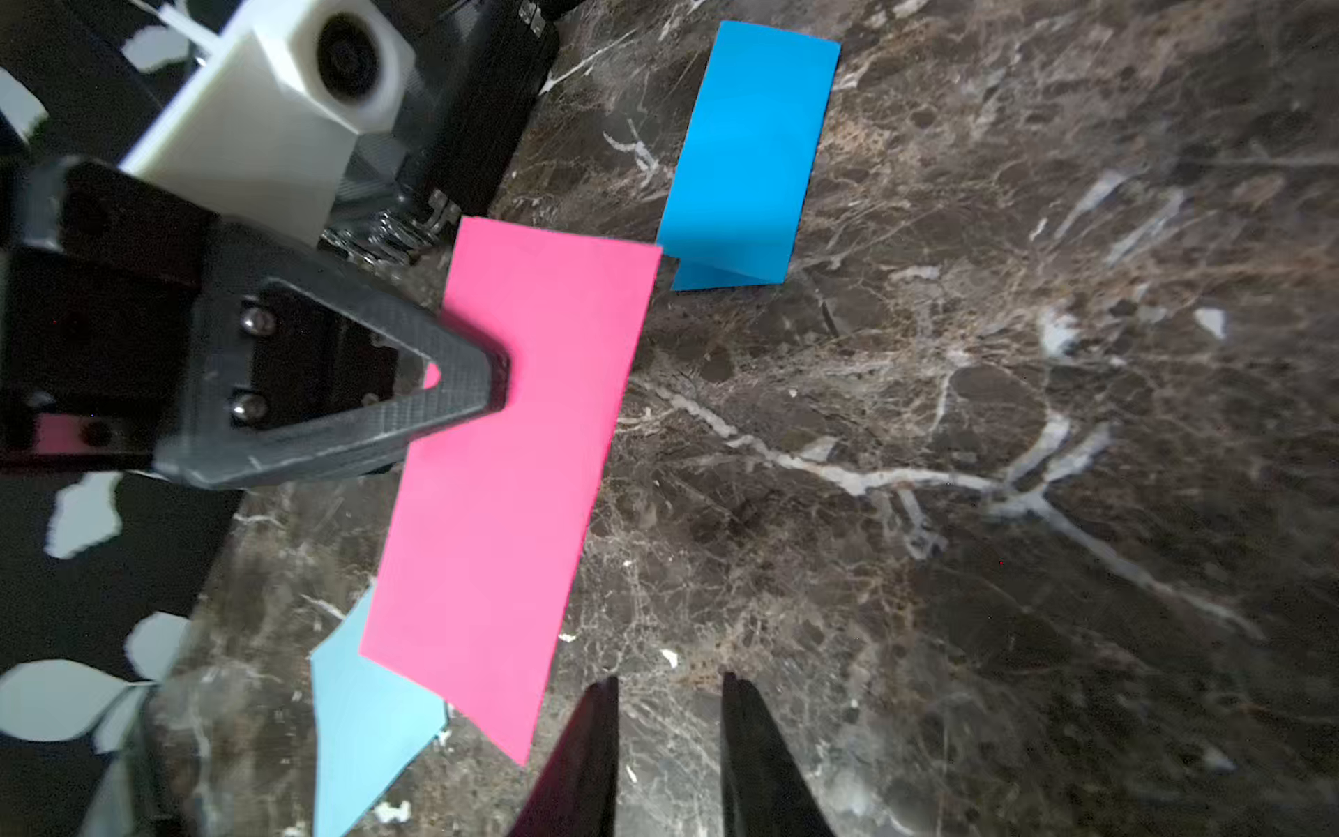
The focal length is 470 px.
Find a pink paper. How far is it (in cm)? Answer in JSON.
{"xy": [499, 483], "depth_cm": 11.8}
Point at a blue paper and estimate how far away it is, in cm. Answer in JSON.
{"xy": [379, 716], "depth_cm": 26.8}
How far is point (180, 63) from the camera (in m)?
0.51
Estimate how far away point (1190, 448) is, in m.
0.12
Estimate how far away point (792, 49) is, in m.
0.22
